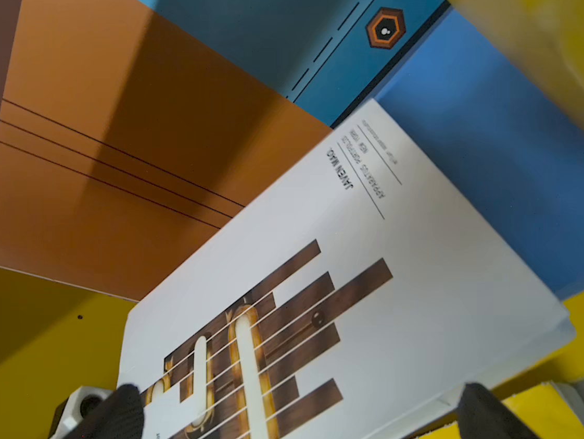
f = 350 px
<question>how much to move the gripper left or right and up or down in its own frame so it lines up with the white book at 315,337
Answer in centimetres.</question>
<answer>right 1.0 cm / down 5.1 cm</answer>
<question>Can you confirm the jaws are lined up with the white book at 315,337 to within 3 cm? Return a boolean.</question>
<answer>false</answer>
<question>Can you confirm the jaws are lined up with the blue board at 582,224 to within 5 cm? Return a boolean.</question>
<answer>false</answer>
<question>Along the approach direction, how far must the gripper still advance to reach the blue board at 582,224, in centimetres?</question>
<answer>6.5 cm</answer>
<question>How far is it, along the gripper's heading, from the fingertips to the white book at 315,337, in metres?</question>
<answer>0.069 m</answer>
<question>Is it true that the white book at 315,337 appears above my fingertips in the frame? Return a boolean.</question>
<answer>true</answer>
